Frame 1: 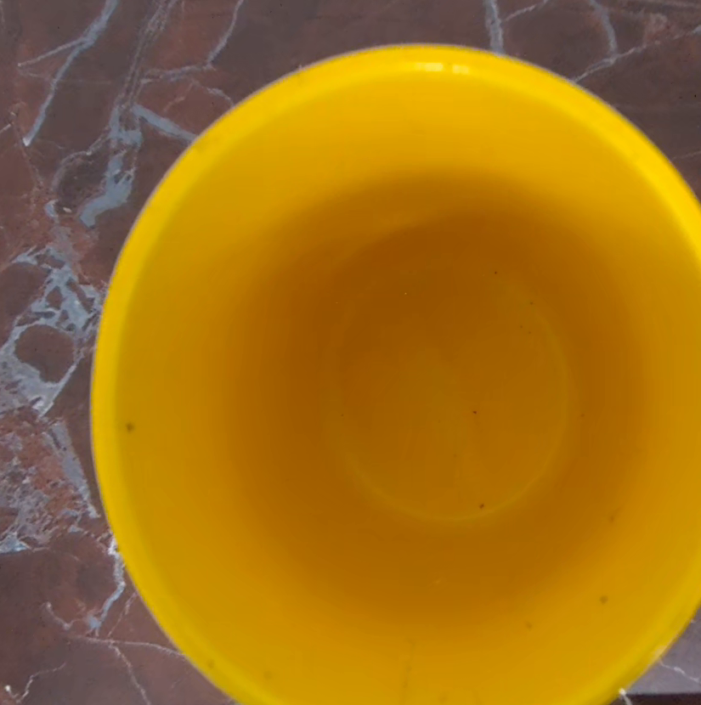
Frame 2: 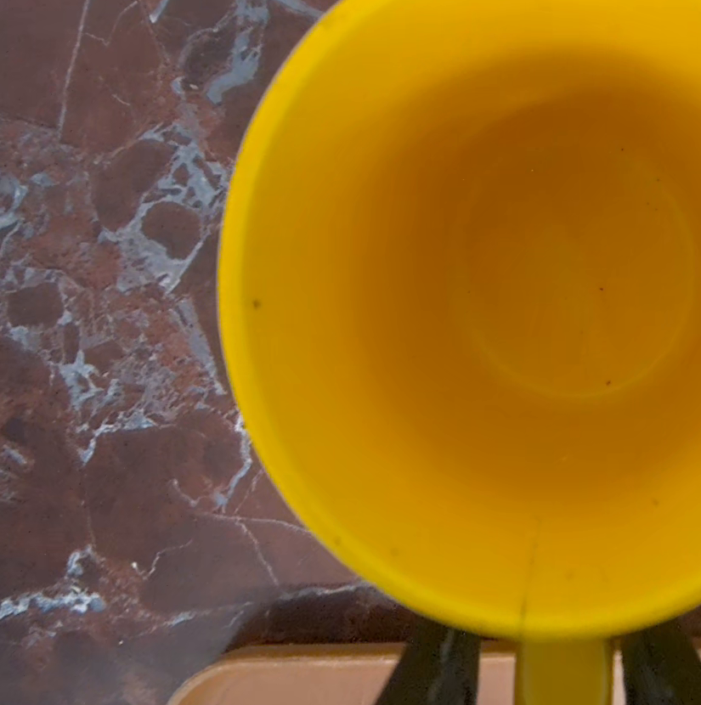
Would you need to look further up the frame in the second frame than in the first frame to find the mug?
Yes
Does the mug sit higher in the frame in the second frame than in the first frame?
Yes
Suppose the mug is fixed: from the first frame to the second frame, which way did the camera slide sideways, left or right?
Left
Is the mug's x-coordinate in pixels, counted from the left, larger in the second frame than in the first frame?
Yes
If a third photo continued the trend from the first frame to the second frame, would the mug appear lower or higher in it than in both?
Higher
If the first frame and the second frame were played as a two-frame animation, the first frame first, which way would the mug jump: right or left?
Right
